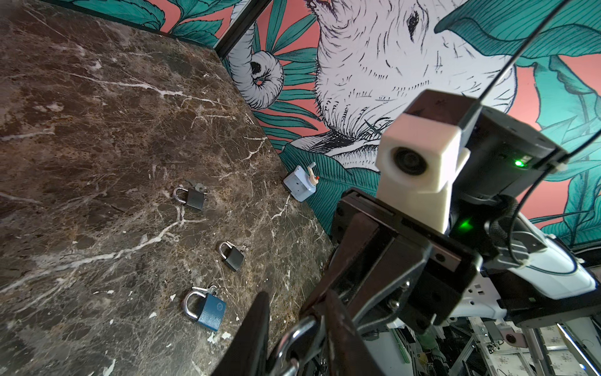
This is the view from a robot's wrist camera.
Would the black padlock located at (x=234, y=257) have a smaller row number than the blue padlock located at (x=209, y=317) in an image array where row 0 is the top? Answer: yes
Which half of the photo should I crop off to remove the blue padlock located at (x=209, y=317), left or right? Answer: left
